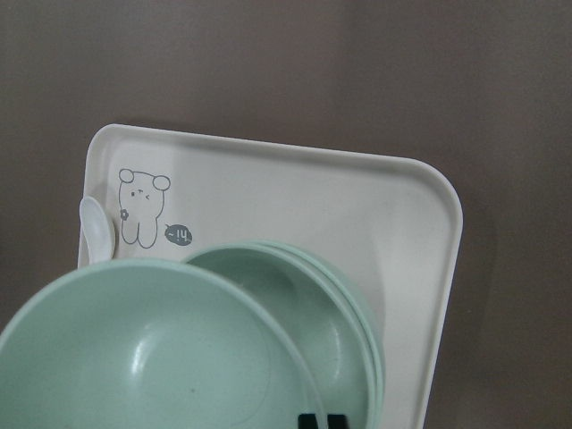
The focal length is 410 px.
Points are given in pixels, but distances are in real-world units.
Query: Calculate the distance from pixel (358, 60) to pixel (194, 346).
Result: approximately 7.4 inches
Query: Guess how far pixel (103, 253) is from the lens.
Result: approximately 13.9 inches
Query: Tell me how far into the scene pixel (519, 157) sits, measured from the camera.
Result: approximately 8.3 inches
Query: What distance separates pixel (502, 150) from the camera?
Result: approximately 8.4 inches
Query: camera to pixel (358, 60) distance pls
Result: approximately 9.8 inches
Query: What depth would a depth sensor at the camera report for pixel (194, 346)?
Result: approximately 7.8 inches
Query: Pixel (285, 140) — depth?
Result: approximately 10.9 inches
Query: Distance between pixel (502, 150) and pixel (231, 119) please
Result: approximately 6.9 inches
